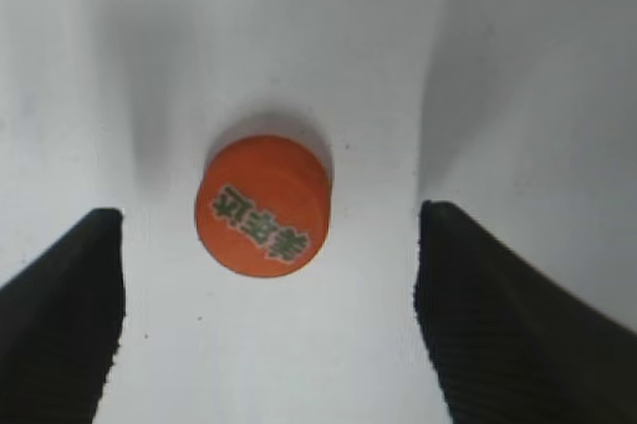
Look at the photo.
For the gripper to line up with the cap at pixel [264, 205], what vertical move in the tool frame is needed? Report lengths in m.
Up: 0.007 m
How far away along the pointing direction is the cap at pixel [264, 205] from the gripper fingertips? Report lengths in m.
0.007 m
